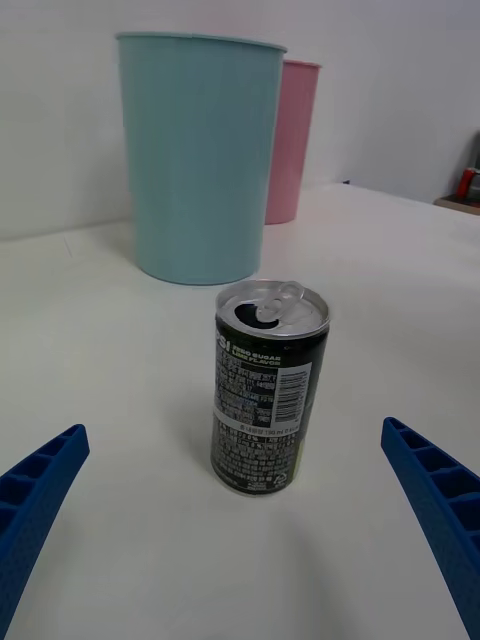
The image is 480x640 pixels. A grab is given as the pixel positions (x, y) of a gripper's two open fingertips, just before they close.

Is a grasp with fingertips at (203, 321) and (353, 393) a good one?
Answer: Yes

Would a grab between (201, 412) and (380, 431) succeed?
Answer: No

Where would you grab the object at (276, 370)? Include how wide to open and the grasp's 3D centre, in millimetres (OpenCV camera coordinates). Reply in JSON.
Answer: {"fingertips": [[192, 348], [342, 364]], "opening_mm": 73, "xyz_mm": [14, 17, 191]}

